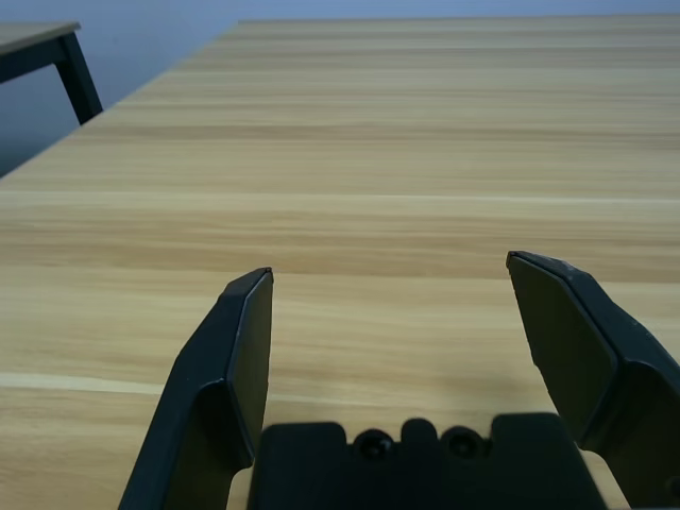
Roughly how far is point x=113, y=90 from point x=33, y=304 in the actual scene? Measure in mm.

1058 millimetres.

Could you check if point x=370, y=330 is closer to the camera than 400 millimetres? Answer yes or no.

Yes.

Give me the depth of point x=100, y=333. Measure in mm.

198 millimetres.

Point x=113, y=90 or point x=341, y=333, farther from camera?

Point x=113, y=90.

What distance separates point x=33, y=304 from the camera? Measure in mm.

217 millimetres.

